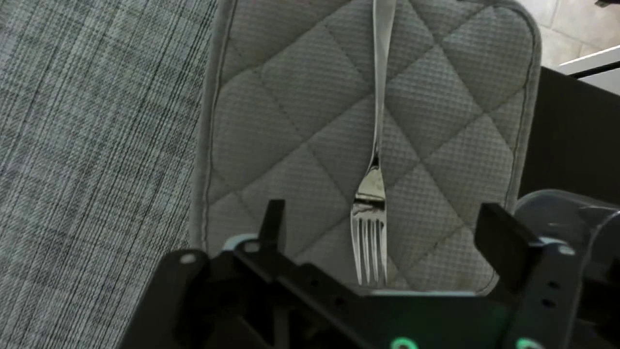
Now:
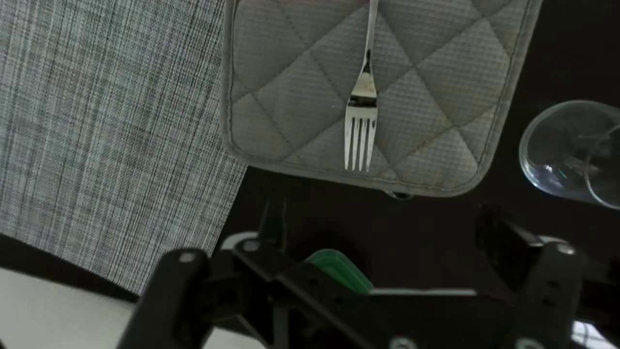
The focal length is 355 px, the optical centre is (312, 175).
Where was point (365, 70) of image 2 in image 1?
[373, 166]
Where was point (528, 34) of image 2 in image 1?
[528, 130]
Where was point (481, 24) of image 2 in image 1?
[483, 120]
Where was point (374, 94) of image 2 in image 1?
[382, 192]
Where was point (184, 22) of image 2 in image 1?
[132, 105]
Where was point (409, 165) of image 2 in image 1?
[421, 271]
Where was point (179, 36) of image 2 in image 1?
[124, 120]
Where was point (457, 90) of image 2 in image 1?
[466, 186]
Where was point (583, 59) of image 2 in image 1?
[541, 150]
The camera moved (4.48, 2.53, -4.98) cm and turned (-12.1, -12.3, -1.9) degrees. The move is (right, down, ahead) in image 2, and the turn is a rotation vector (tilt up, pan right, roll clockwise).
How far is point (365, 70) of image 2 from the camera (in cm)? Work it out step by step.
Same point in image 1: (373, 166)
Lens distortion: small
Corrected for the turn = (373, 166) rotated by (12.1, 12.3, 1.9) degrees = (461, 90)
Parallax in x = 461 - 365 = 96 px
Pixels from centre = 461 - 312 = 149 px
Depth = (focal length * move right - pixels from centre * move ahead) / parallax = (355 * 4.48 - 149 * (-4.98)) / 96 = (1590.4 - (-742.02)) / 96 = 2332.42 / 96 = 24.3 cm
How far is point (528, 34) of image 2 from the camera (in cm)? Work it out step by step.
Same point in image 1: (528, 130)
Lens distortion: small
Corrected for the turn = (528, 130) rotated by (12.1, 12.3, 1.9) degrees = (671, 44)
Parallax in x = 671 - 528 = 143 px
Pixels from centre = 671 - 312 = 359 px
Depth = (focal length * move right - pixels from centre * move ahead) / parallax = (355 * 4.48 - 359 * (-4.98)) / 143 = (1590.4 - (-1787.82)) / 143 = 3378.22 / 143 = 23.6 cm
